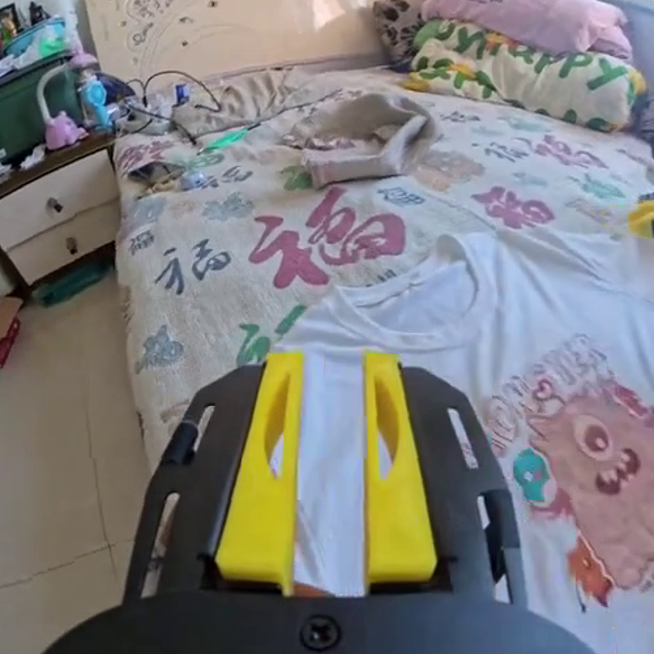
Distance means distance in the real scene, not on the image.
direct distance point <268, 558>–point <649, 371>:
45 cm
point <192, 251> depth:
54 cm
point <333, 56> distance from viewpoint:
159 cm
